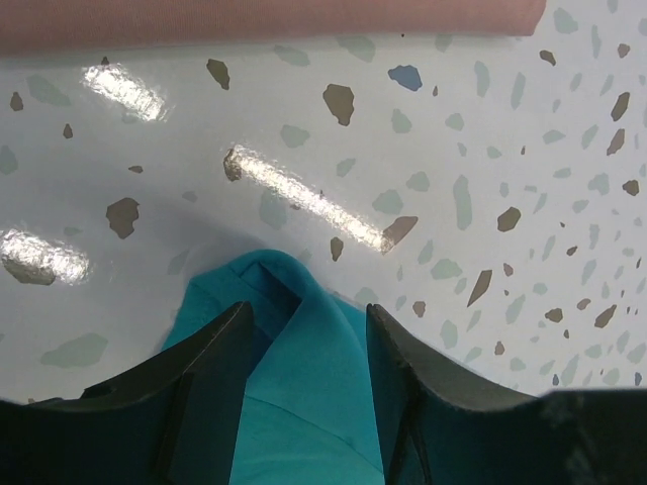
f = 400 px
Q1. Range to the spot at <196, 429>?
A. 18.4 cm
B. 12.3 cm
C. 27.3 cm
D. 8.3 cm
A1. D.

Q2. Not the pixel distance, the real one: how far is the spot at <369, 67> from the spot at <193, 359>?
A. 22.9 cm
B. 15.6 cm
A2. B.

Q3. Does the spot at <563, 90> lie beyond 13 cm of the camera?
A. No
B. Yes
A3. B.

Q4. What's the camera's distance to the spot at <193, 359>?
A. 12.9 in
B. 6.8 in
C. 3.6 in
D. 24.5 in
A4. C.

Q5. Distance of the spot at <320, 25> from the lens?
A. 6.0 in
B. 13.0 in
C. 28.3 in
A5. A.

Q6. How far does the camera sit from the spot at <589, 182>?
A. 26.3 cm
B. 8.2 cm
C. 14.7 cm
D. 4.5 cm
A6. A.

